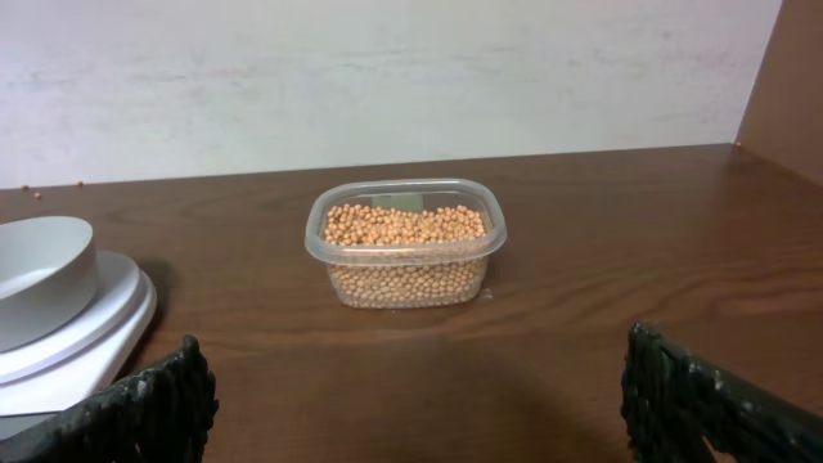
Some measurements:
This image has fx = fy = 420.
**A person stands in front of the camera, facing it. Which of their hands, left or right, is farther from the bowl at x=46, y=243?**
left

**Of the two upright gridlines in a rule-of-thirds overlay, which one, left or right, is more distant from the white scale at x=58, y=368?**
right

